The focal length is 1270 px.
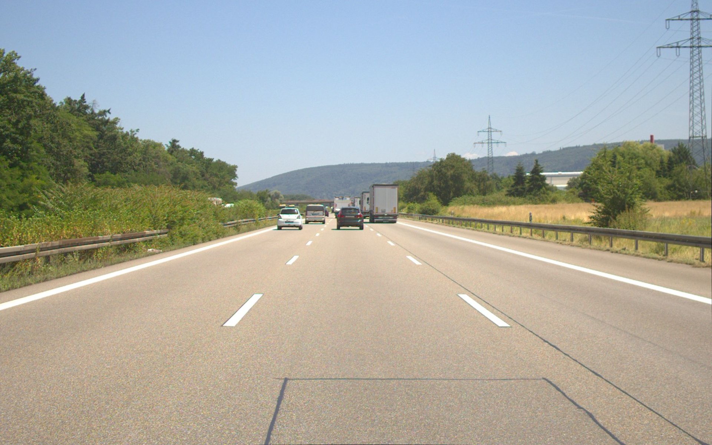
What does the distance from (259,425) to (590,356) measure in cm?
512

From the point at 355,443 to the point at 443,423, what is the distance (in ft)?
3.55

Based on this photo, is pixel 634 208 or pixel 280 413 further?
pixel 634 208

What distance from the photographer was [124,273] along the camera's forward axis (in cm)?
2805

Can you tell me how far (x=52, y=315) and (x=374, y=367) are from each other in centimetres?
708

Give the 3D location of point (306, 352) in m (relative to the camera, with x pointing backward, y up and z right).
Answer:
(-13.37, -1.40, -0.50)

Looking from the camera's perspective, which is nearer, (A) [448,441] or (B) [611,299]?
(A) [448,441]

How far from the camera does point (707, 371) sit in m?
12.0

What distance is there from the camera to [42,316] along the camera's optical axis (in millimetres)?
17325

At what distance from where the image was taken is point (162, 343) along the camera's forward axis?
14034 millimetres

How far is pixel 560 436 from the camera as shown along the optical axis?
8.51m

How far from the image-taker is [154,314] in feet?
58.3

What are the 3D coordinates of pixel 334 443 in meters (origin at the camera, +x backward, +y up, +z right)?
(-8.17, -1.44, -0.12)

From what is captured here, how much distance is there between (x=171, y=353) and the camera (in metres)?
13.2

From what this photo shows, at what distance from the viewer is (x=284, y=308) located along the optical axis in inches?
748

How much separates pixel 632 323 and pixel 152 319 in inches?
251

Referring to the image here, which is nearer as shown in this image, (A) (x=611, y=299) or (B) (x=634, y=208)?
(A) (x=611, y=299)

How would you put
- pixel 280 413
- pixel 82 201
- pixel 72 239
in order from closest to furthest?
pixel 280 413
pixel 72 239
pixel 82 201

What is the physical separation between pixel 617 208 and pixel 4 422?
5558cm

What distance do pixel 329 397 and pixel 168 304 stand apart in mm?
9651

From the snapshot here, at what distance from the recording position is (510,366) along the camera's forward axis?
1220 centimetres

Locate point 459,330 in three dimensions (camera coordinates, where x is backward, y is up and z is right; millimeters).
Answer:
(-15765, -1384, 1317)

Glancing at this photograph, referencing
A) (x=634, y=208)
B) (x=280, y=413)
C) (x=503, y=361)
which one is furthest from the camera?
(x=634, y=208)
